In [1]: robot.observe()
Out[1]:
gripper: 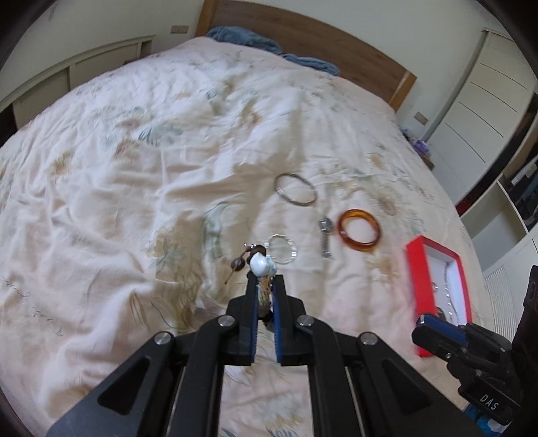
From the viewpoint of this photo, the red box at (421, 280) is 9.9 inches away.
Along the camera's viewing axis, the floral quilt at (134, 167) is 8.9 inches out.
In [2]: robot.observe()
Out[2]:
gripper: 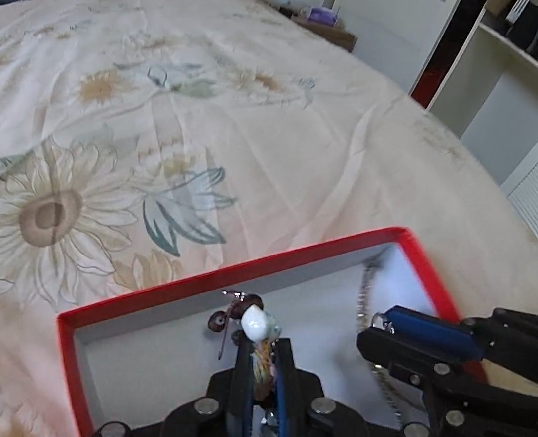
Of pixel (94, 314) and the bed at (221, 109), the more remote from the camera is the bed at (221, 109).
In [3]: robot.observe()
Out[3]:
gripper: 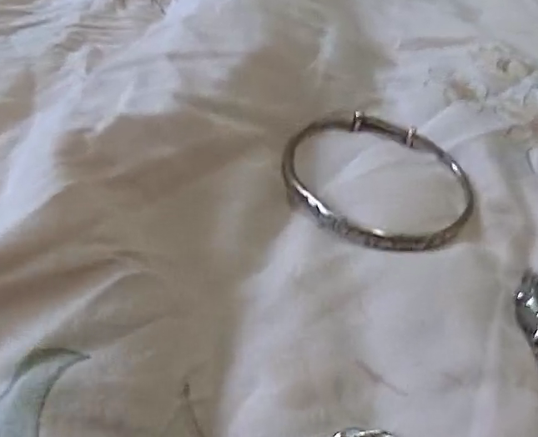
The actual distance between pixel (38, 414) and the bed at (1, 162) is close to 3.5 inches.
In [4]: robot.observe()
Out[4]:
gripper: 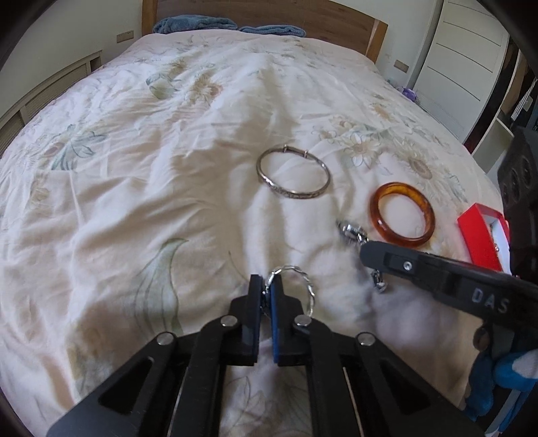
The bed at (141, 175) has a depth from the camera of 5.3 inches.
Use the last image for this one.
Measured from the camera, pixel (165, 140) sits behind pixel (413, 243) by 0.9 inches.
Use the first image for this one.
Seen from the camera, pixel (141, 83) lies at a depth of 17.6 inches.
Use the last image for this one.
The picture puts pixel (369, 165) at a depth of 8.3 inches.
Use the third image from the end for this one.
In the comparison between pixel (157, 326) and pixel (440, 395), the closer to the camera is pixel (440, 395).
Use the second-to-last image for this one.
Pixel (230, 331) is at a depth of 5.2 inches.
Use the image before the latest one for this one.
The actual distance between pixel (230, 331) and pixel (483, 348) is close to 2.9 inches.
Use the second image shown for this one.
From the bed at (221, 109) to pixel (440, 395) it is 11.4 inches.
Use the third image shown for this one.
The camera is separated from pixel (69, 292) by 4.6 inches.
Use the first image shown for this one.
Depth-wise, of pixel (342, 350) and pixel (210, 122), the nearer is pixel (342, 350).
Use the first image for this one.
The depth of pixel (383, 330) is 8.6 inches.
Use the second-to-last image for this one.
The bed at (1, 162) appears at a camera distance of 5.9 inches.
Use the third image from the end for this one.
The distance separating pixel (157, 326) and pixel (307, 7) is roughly 74.2 inches.
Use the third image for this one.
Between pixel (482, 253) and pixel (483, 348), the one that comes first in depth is pixel (483, 348).
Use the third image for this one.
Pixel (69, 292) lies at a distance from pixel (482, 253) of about 5.1 inches.
